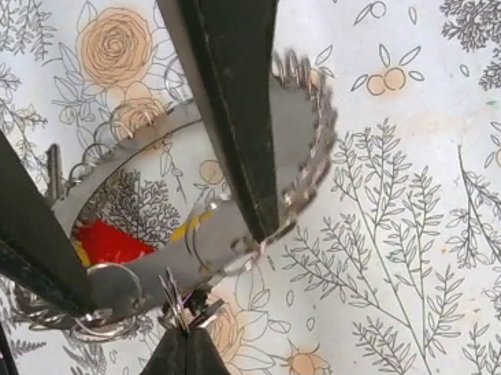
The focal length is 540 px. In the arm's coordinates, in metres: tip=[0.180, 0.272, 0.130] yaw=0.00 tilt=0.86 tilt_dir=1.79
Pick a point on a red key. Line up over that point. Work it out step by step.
Red key: at (104, 242)
Going straight down, the gripper lands at: (249, 299)
Gap right in the image ≈ -0.070 m
Gap up in the image ≈ 0.027 m
Image right, in the arm's axes = (cos(yaw), sin(yaw)) = (cos(0.00), sin(0.00)) = (1.000, 0.000)
Image up, in the arm's axes = (-sin(yaw), cos(yaw)) = (0.000, 1.000)
Move = gap right × image right + gap up × image up = -0.070 × (1.000, 0.000) + 0.027 × (0.000, 1.000) = (-0.070, 0.027) m
Goal = tip + move = (0.180, 0.272) + (-0.070, 0.027) = (0.110, 0.299) m
Distance to move = √((-0.070)² + 0.027²) = 0.075 m
Lined up to begin with (within 0.02 m)? 0.075 ≥ 0.02, so no
